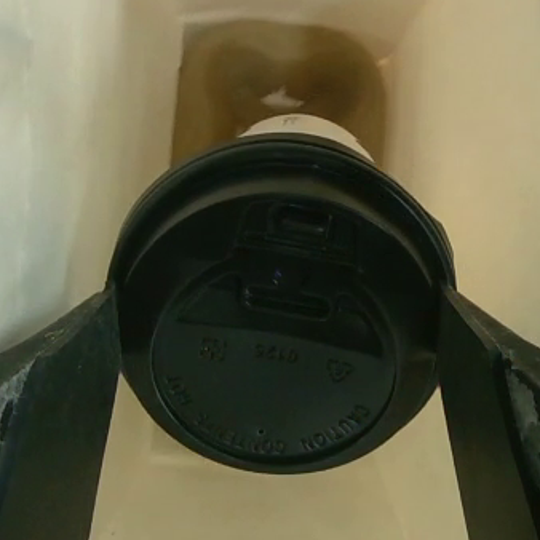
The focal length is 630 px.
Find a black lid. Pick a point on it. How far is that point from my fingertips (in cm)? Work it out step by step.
Where the fingertips would meet: pixel (278, 308), depth ≈ 14.9 cm
Black lid: pixel (277, 273), depth ≈ 14.1 cm
Ahead = object depth - fingertip depth = 14.1 - 14.9 = -0.8 cm
Right of the fingertips ≈ 0.0 cm
Down from the fingertips ≈ -0.9 cm
Distance = √(ahead² + right² + down²) = √((-0.8)² + 0.0² + (-0.9)²) = 1.2 cm
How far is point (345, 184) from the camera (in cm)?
14.0
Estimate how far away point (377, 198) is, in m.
0.142
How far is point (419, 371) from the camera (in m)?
0.149
